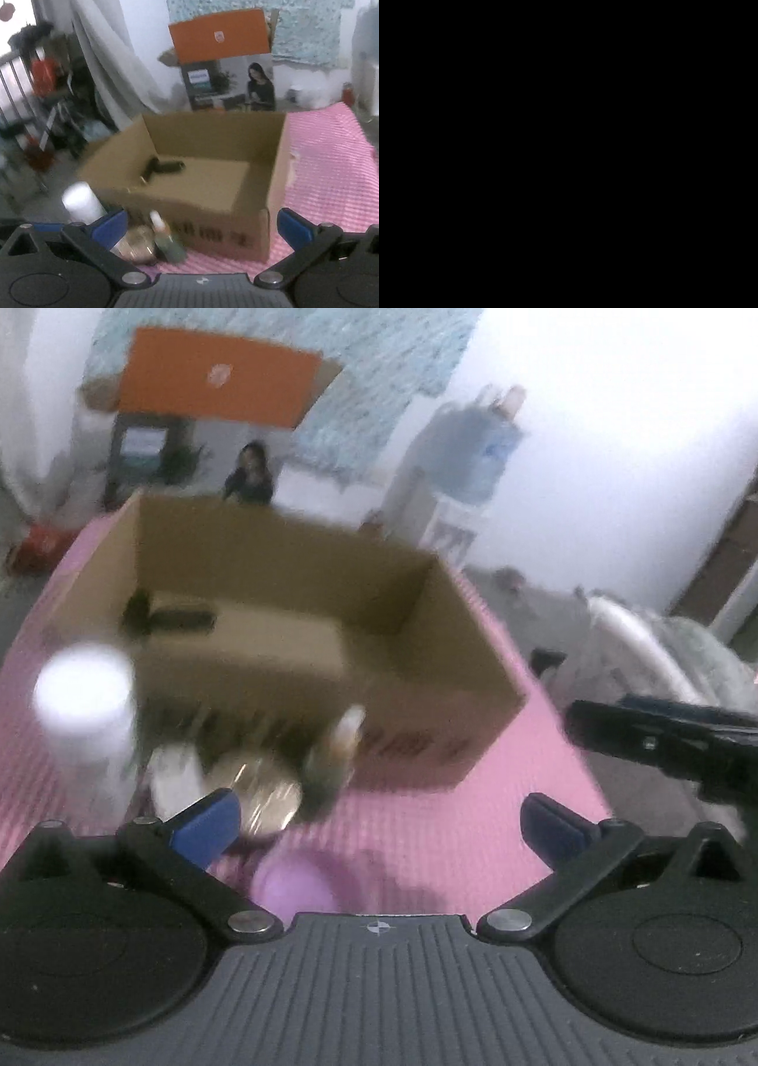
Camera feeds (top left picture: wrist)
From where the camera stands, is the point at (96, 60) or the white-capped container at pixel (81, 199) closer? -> the white-capped container at pixel (81, 199)
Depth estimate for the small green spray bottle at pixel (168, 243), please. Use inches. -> 11.0 inches
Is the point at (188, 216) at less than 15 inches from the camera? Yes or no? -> yes
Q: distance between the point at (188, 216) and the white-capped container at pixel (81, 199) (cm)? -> 16.5 centimeters
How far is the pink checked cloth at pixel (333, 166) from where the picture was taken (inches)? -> 14.5 inches
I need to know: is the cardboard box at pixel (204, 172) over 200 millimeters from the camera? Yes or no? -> yes
